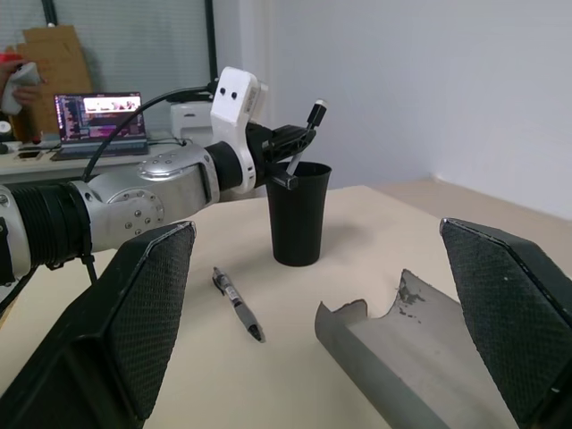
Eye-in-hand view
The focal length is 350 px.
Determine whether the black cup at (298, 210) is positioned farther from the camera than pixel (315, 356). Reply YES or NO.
YES
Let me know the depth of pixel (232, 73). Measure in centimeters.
30.7 cm
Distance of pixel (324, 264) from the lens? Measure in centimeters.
44.9 cm
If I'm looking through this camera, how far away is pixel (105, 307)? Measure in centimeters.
5.9 cm
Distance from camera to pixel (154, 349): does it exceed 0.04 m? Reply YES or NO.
YES
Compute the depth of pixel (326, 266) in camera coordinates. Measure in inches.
17.4 in
